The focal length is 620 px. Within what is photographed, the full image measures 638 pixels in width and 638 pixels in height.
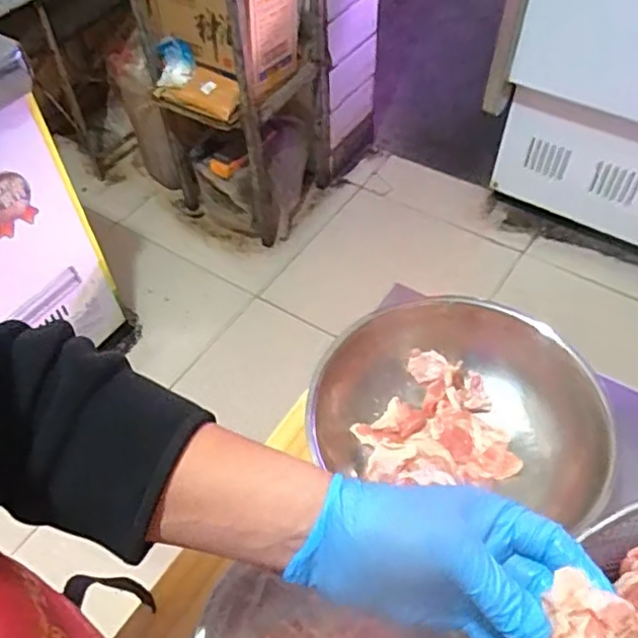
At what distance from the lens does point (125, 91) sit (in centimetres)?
184.7

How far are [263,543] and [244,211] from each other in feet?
5.181

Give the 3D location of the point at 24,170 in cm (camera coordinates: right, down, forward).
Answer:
(-58.9, -29.3, 124.2)

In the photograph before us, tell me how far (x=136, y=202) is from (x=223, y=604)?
1777mm

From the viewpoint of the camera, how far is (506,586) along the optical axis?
301 millimetres

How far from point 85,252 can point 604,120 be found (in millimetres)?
1386

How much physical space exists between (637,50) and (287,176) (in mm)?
957

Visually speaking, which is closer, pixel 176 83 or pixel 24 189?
pixel 24 189

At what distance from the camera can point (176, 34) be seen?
1.629 metres

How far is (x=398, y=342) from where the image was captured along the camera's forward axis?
69.6 cm

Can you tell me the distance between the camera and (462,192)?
6.706 feet

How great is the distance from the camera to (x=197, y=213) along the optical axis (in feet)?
6.564

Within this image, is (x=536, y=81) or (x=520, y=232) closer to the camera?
(x=536, y=81)

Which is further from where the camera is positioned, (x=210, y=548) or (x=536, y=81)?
(x=536, y=81)

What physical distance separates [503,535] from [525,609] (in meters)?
0.043

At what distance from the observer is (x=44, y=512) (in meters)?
0.350

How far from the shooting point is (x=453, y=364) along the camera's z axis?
694mm

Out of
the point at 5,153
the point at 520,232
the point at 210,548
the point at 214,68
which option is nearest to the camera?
the point at 210,548

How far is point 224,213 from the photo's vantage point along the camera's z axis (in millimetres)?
1888

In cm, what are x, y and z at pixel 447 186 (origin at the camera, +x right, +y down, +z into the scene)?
(41.5, -42.8, 205.8)

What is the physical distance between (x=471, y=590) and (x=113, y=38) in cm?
216.9

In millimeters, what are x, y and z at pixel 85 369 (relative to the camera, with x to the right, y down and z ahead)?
(-135, 29, 356)

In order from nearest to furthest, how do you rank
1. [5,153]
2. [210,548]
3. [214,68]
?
[210,548], [5,153], [214,68]
